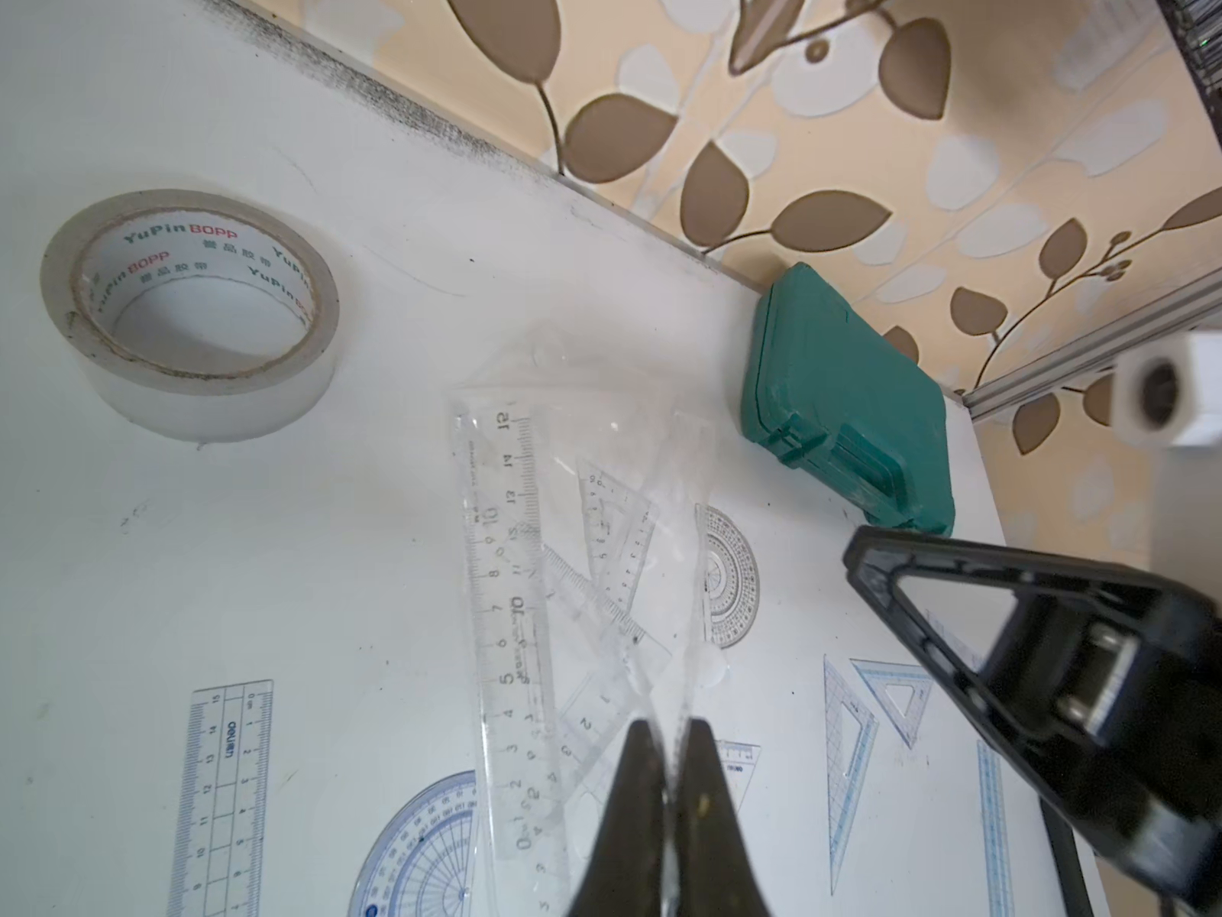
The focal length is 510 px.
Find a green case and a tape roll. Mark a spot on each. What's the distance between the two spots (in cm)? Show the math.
Green case: pixel (842, 406), depth ~ 45.7 cm
Tape roll: pixel (150, 259), depth ~ 23.4 cm
Offset across the image ~ 39.6 cm
Depth offset = 45.7 - 23.4 = 22.3 cm
Distance = sqrt(offset across the image**2 + depth offset**2) = sqrt(39.6**2 + 22.3**2) = 45.4 cm
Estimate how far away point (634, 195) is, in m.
0.485
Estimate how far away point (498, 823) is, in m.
0.251
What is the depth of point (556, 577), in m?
0.311
